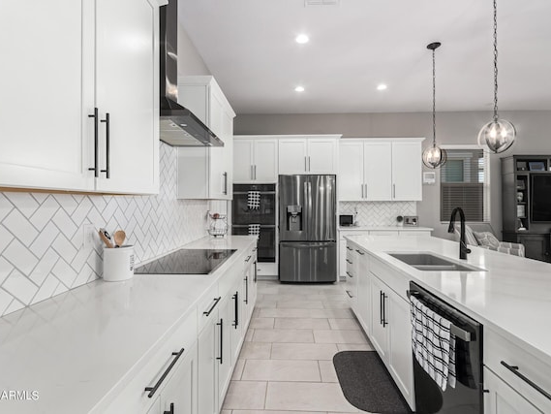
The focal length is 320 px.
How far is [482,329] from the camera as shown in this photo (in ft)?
3.64

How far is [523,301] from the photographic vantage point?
1230 millimetres

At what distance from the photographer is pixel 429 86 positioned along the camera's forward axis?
4.60 meters

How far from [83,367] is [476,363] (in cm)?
126

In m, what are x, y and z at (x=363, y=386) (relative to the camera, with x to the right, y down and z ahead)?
(0.62, 1.26, 2.20)

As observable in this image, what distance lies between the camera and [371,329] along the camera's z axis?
2.67m

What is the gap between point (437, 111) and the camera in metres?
5.77

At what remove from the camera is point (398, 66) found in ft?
13.0

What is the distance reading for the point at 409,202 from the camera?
18.9 feet

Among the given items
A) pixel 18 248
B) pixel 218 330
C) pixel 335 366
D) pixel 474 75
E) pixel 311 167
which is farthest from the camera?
pixel 311 167

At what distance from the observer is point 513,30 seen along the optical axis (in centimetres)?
312

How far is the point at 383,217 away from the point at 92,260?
512 cm

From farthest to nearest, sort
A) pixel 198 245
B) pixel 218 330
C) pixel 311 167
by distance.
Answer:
1. pixel 311 167
2. pixel 198 245
3. pixel 218 330

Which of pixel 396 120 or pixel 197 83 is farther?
pixel 396 120

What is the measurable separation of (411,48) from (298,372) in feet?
11.5

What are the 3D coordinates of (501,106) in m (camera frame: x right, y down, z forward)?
(4.00, -1.79, 5.52)

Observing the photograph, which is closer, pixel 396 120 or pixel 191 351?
pixel 191 351

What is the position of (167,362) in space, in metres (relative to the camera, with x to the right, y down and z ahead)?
(-0.33, 0.48, 0.98)

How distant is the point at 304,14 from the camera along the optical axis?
9.48 feet

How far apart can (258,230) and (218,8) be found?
3.19 metres

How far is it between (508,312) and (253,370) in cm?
187

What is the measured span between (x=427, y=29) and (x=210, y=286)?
3.26m

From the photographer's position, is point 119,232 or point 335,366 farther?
point 335,366
